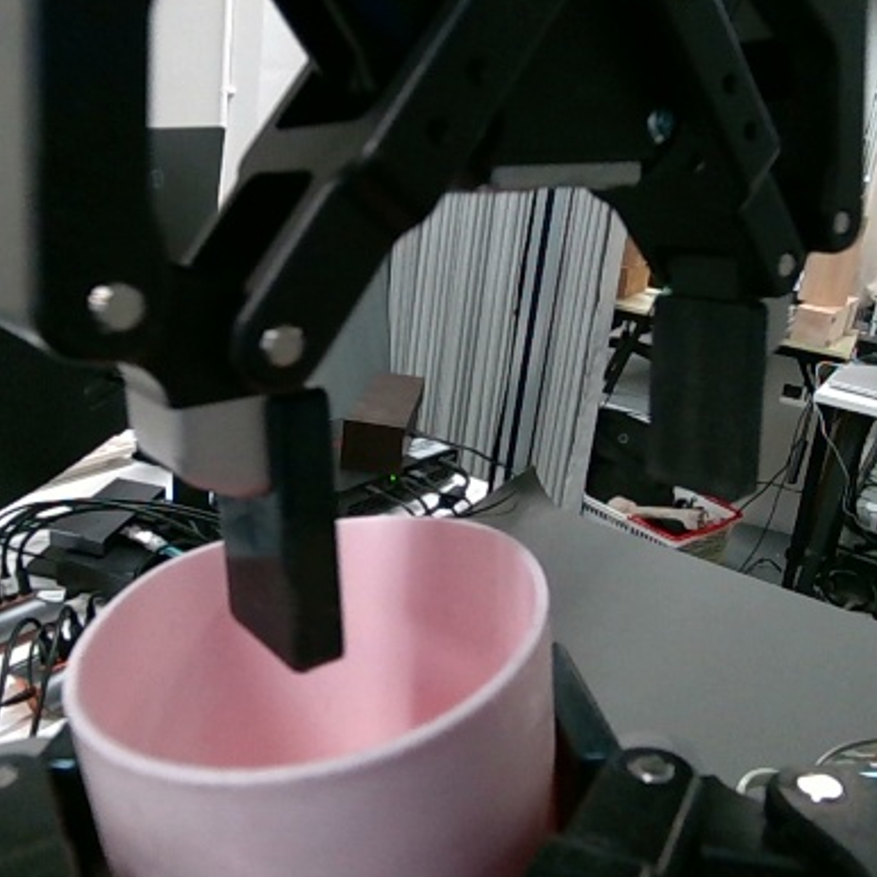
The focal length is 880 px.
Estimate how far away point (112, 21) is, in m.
0.092
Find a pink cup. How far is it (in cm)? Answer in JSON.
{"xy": [371, 784], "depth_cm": 10.2}
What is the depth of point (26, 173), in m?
0.091
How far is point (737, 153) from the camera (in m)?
0.151
